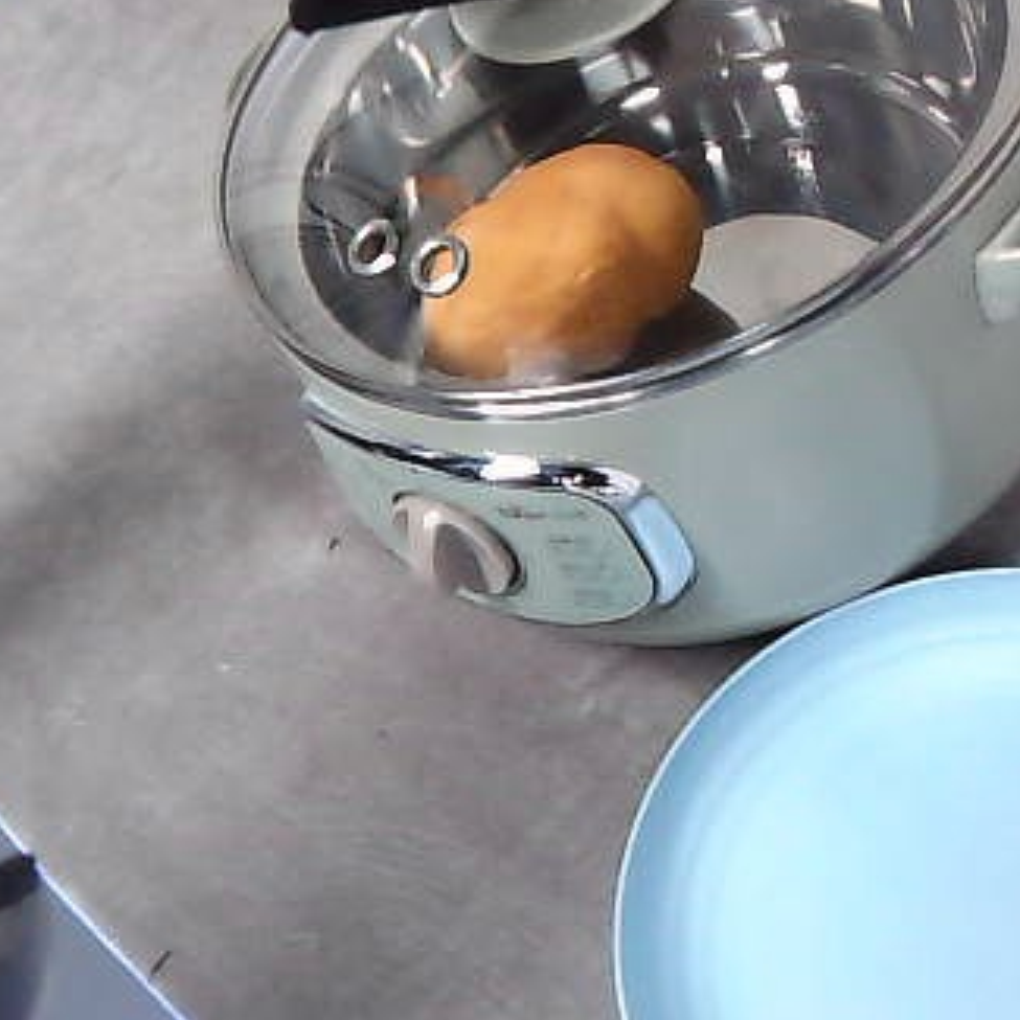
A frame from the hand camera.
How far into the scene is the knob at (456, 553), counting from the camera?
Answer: Looks like 389 millimetres.
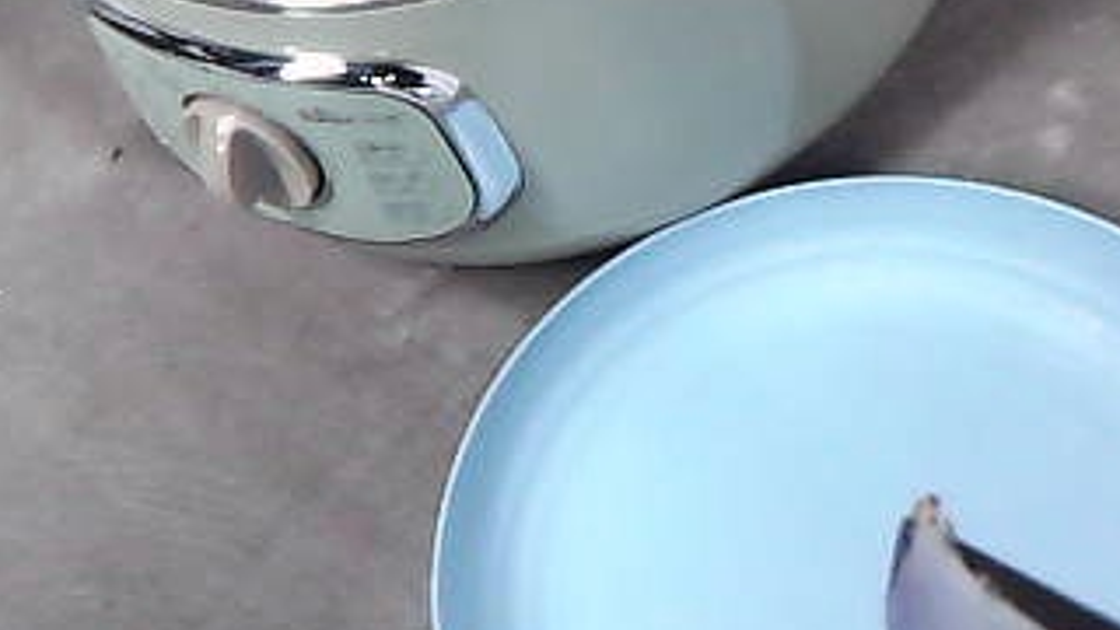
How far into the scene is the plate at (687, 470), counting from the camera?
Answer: Looks like 399 millimetres.
